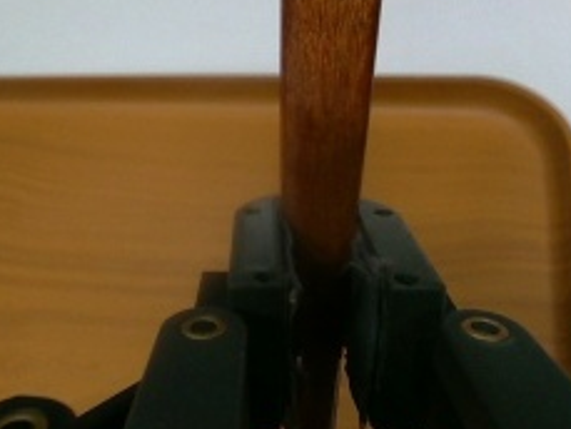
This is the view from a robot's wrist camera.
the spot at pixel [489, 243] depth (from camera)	18.4cm
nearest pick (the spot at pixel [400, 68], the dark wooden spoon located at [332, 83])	the dark wooden spoon located at [332, 83]
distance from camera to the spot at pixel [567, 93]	21.2cm
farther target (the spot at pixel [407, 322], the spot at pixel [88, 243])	the spot at pixel [88, 243]
